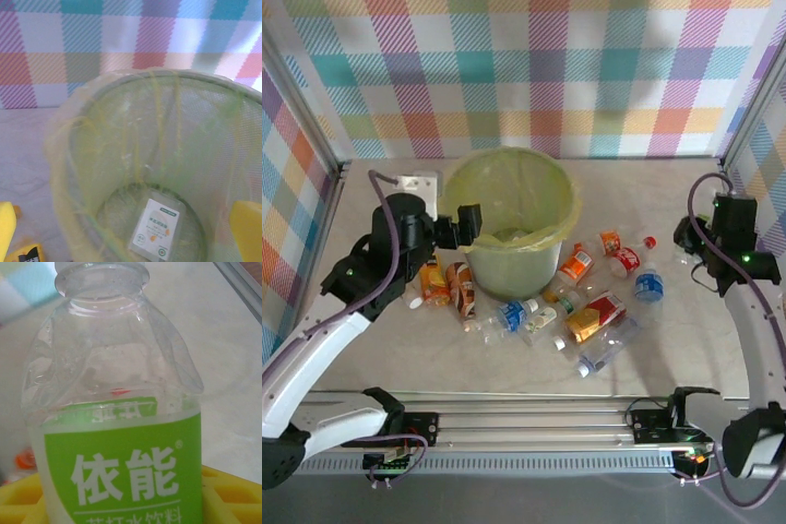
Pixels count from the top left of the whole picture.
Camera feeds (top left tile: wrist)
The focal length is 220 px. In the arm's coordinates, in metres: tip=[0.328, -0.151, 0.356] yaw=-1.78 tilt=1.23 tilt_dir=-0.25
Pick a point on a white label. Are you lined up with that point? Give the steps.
White label: at (155, 236)
Going straight down, the gripper lands at: (109, 253)
Gap right in the picture ≈ 0.095 m
Gap up in the picture ≈ 0.086 m
Picture right, in the arm's axes = (cos(yaw), sin(yaw)) = (cos(-1.78), sin(-1.78)) = (-0.208, -0.978)
Picture up, in the arm's axes = (-sin(yaw), cos(yaw)) = (0.978, -0.208)
Move = gap right × picture right + gap up × picture up = 0.095 × (-0.208, -0.978) + 0.086 × (0.978, -0.208) = (0.064, -0.111) m
Target = tip + move = (0.328, -0.151) + (0.064, -0.111) = (0.392, -0.262) m
Distance to move = √(0.064² + (-0.111)²) = 0.128 m
Lined up (within 0.02 m)? 0.128 ≥ 0.02, so no
